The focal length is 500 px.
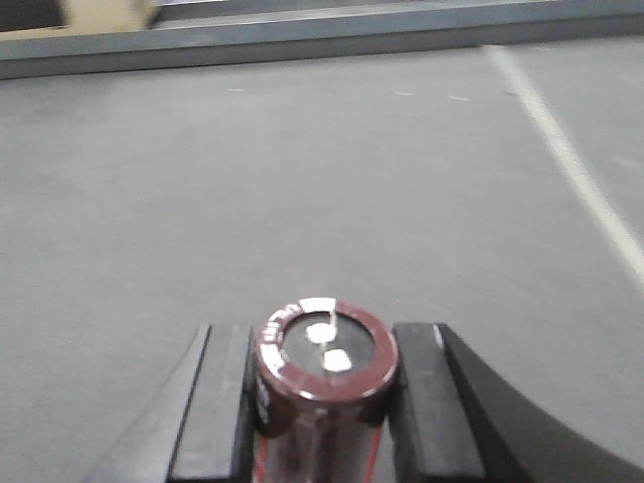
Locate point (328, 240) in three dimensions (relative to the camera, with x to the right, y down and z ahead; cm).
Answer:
(0.8, 1.8, 54.8)

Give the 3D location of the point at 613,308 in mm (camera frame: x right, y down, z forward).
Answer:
(269, 77, 460)

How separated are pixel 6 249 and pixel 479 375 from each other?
61.7 centimetres

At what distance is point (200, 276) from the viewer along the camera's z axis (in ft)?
1.706

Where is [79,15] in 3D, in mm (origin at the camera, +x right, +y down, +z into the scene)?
(-437, -379, 903)

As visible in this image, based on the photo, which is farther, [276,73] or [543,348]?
[276,73]

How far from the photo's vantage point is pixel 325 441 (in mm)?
103

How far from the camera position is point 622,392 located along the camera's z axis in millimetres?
396

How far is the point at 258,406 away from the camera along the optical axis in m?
0.099

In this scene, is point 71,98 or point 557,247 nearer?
point 557,247

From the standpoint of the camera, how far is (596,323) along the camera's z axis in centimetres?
44.8

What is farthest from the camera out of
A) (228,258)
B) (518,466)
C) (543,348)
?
(228,258)

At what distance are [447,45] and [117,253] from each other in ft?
2.246

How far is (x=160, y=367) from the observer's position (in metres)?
0.437

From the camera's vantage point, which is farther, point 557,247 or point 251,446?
point 557,247

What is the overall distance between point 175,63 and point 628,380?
33.37 inches

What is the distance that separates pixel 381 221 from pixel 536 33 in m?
0.611

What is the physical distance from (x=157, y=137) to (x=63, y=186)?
0.151 m

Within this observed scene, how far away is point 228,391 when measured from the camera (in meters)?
0.090

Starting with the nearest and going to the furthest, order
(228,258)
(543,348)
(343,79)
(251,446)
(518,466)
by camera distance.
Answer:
(518,466) → (251,446) → (543,348) → (228,258) → (343,79)

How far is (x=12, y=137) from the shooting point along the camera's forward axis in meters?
0.772

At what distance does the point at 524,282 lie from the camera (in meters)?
0.489

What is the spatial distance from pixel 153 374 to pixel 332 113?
18.88 inches
